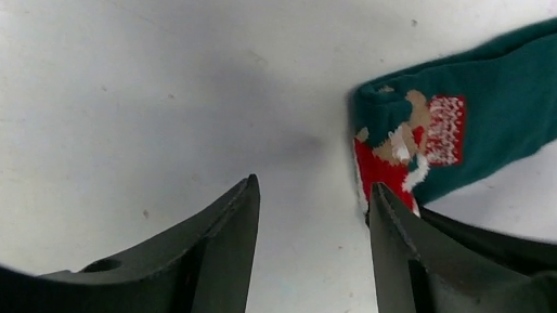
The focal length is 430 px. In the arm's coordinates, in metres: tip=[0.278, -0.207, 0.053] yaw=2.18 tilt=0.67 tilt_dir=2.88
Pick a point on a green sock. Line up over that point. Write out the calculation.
Green sock: pixel (442, 122)
Spot straight below the gripper: (263, 138)
Gap right in the picture ≈ 0.090 m
Gap up in the picture ≈ -0.006 m (as if seen from straight overhead; perspective puts the point's pixel above the landing spot)
Picture right, in the arm's axes = (cos(yaw), sin(yaw)) = (cos(2.18), sin(2.18)) = (-0.572, 0.820)
Picture up, in the arm's axes = (-sin(yaw), cos(yaw)) = (-0.820, -0.572)
Move = gap right × picture right + gap up × picture up = 0.090 × (-0.572, 0.820) + (-0.006) × (-0.820, -0.572) = (-0.047, 0.077) m
New position = tip + move = (0.278, -0.207) + (-0.047, 0.077) = (0.231, -0.130) m
Distance to move = √((-0.047)² + 0.077²) = 0.090 m
Already lined up (within 0.02 m)? 0.090 ≥ 0.02, so no
